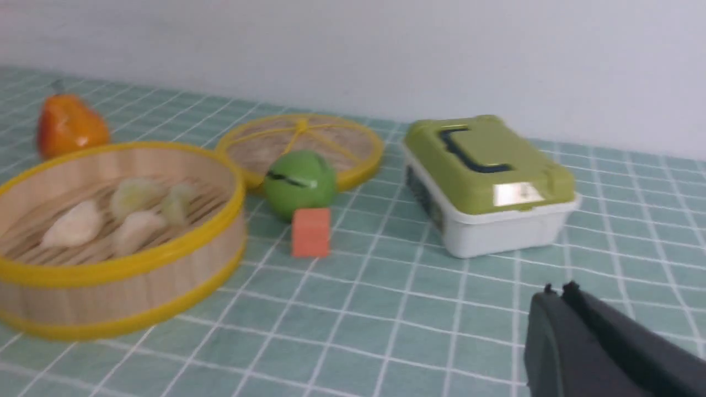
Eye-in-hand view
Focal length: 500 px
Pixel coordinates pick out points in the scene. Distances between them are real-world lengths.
line length the spot at pixel (x=590, y=154) to the spot at pixel (x=578, y=378) ... 28 inches.
line length the spot at pixel (x=618, y=180) to the spot at pixel (x=256, y=87) ... 22 inches.
line length the spot at pixel (x=187, y=205) to the spot at pixel (x=241, y=241) ... 3 inches.
range to the spot at pixel (x=590, y=154) ... 28 inches.
